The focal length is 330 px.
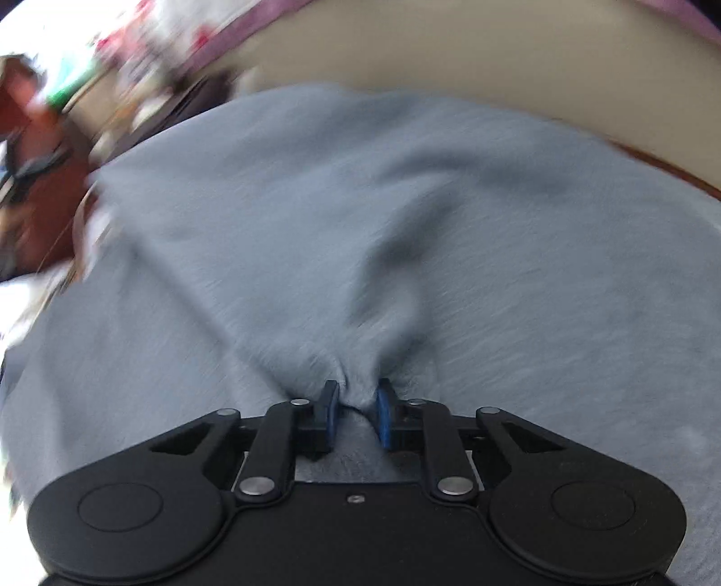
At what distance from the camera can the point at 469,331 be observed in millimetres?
154

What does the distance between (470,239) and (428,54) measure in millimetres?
296

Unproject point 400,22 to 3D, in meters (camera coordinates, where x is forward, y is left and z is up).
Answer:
(0.299, -0.050, 0.347)

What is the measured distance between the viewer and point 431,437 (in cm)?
7.6

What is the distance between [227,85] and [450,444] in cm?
74.2

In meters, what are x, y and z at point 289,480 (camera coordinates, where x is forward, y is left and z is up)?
(0.060, 0.014, -0.034)

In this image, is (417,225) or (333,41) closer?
(417,225)

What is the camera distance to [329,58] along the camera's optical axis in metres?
0.435

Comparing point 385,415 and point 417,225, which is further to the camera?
point 417,225

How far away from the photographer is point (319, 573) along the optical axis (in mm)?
37

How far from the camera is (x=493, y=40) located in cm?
24.1

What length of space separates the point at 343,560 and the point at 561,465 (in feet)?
0.159

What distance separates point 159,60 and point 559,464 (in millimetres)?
1224

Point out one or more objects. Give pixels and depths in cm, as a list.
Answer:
- grey-blue garment [406, 235]: 17.9 cm

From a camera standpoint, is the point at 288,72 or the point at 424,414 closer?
the point at 424,414

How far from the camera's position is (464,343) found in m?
0.151

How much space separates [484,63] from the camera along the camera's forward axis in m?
0.273

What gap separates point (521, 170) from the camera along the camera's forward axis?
0.681ft
